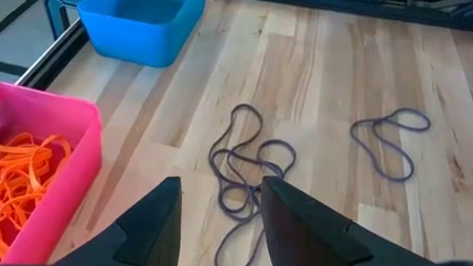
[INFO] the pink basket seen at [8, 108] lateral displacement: 20 cm left
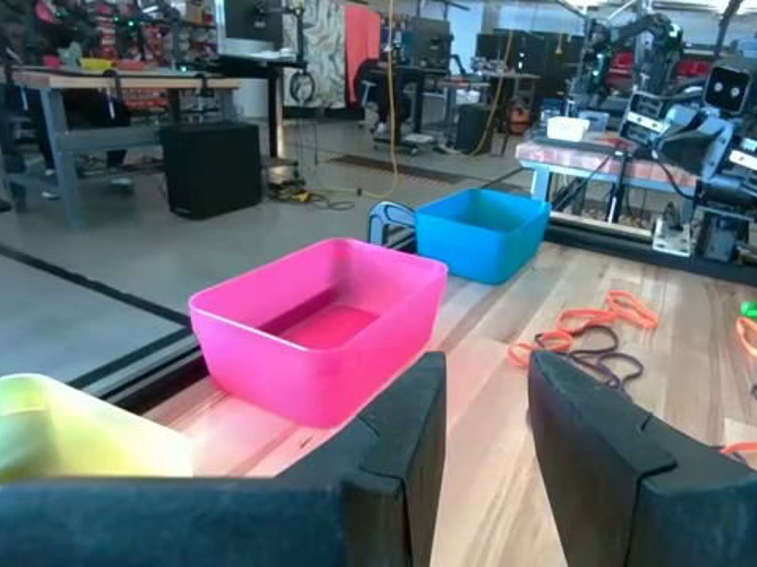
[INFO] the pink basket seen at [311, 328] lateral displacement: 13 cm left
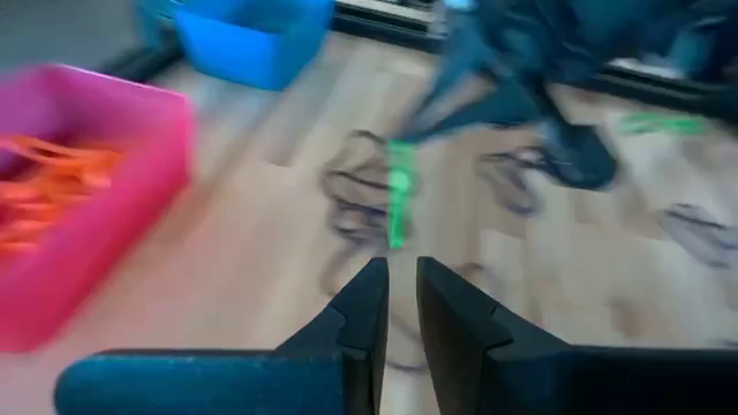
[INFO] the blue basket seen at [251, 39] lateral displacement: 13 cm left
